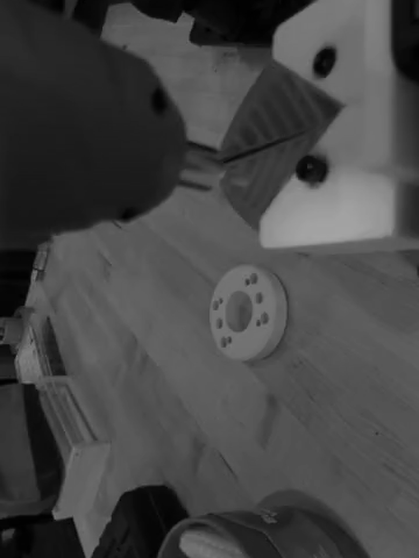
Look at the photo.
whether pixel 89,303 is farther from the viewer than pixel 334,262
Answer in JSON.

{"estimate": true}

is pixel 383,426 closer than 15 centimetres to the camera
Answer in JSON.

{"estimate": false}

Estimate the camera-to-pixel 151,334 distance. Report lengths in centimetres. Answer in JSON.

{"estimate_cm": 54.2}

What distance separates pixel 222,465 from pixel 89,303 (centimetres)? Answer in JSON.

{"estimate_cm": 39.8}

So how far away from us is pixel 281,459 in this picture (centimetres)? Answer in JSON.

{"estimate_cm": 35.4}

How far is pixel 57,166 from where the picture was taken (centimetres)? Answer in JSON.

{"estimate_cm": 7.5}

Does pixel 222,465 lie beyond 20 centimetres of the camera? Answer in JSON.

{"estimate": true}

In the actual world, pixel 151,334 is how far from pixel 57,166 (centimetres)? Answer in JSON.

{"estimate_cm": 47.9}

